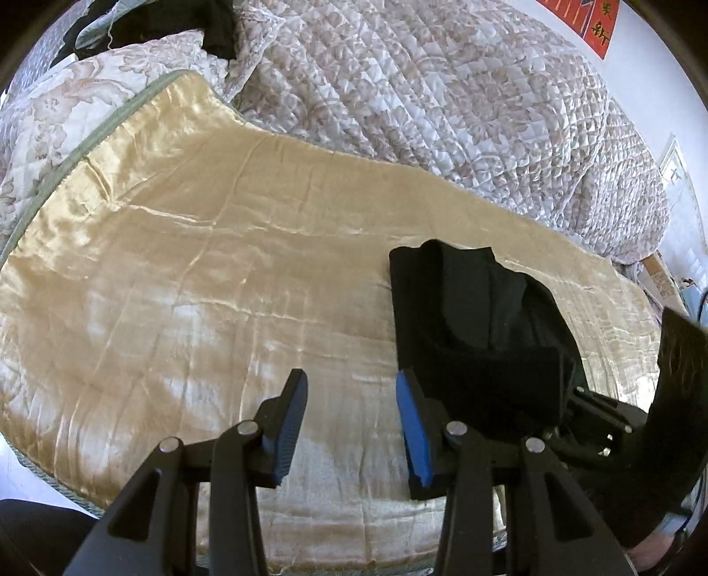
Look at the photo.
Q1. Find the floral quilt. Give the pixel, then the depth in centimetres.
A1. (443,89), 39 cm

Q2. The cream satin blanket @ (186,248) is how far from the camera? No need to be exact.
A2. Maybe 18 cm.

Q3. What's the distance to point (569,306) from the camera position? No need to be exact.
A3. 31 cm.

